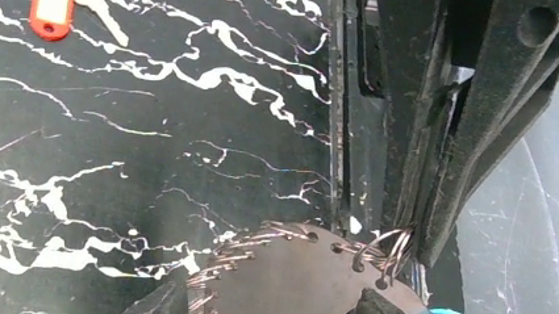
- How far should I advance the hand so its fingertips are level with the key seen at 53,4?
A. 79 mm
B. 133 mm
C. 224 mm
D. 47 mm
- C.
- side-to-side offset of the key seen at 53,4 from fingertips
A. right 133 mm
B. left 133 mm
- B.
